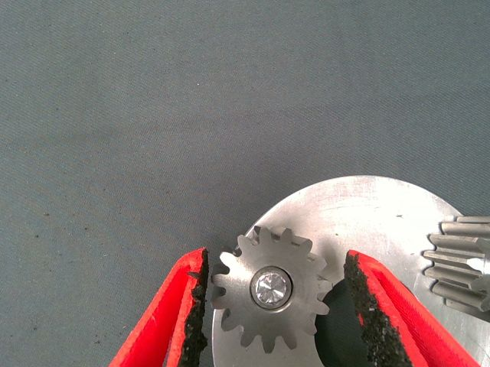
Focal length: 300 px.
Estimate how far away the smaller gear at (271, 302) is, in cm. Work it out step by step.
Physical span ≈ 3.9 cm
Edges: (271, 229), (271, 352)
Span in pixels = 352 − 229 = 123 px
Distance from the camera = focal length × physical span ÷ span in pixels = 300 × 3.9 ÷ 123 = 9.5 cm
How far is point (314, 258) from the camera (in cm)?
9.9
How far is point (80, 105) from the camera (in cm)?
13.9
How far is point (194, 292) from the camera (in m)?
0.075
